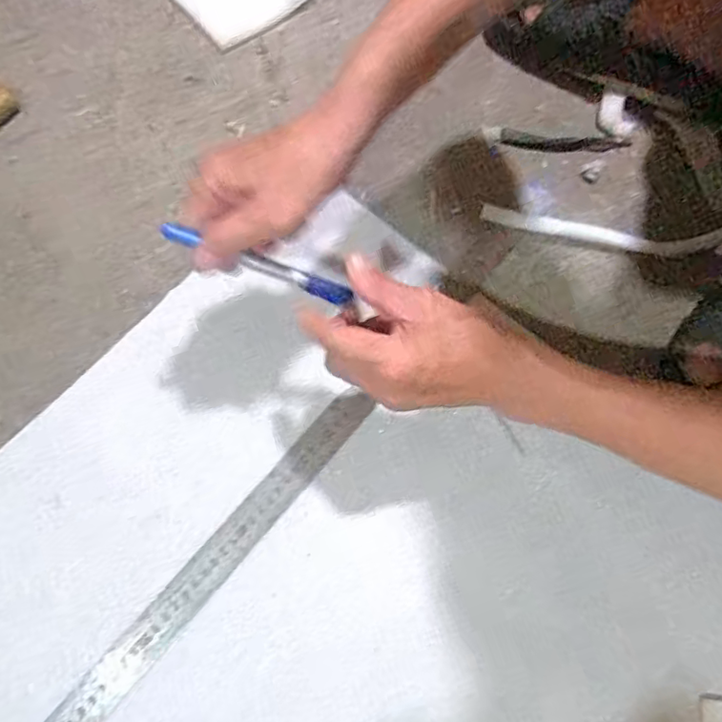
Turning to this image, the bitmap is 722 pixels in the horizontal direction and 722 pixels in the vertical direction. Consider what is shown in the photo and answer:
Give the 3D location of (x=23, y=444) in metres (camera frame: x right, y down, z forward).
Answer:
(-0.267, 0.066, 0.462)

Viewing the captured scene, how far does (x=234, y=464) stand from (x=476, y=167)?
350 millimetres

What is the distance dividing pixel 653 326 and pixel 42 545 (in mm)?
528

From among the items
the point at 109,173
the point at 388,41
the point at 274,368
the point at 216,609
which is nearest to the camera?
the point at 388,41

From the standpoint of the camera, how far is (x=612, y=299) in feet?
1.702

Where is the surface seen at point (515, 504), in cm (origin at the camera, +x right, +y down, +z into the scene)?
(12.2, 11.2, 46.7)

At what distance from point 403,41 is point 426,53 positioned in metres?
0.020

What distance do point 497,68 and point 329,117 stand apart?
1.060 feet

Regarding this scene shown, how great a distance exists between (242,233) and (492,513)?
0.947ft

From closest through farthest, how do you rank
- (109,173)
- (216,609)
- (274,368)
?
(216,609) → (274,368) → (109,173)

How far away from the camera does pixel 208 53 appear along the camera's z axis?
1.879 ft

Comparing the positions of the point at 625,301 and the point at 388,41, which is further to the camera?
the point at 625,301

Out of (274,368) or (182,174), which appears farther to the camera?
(182,174)

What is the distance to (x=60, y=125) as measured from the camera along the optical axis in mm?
545

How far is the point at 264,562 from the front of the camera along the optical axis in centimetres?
44.9

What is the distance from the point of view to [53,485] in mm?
457

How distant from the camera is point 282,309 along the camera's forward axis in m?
0.493

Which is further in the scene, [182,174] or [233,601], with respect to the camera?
[182,174]

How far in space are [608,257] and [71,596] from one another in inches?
20.67

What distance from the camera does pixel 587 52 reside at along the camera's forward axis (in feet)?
1.837

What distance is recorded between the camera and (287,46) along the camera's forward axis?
58.2 cm

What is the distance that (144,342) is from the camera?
49.0 centimetres

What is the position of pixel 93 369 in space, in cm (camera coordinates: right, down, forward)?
(-22.1, 0.7, 48.3)
